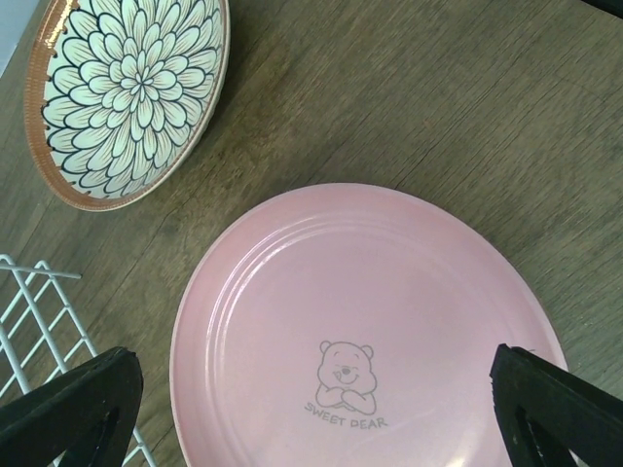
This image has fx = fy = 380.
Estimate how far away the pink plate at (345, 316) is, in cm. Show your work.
True size ≈ 18.6 cm
Edge pixels: (175, 325), (549, 325)
Apparent size = 549 − 175 = 374 px
Depth = focal length × true size ÷ apparent size = 380 × 18.6 ÷ 374 = 18.9 cm
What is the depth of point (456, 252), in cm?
17.5
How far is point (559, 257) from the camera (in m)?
0.18
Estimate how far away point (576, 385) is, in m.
0.07
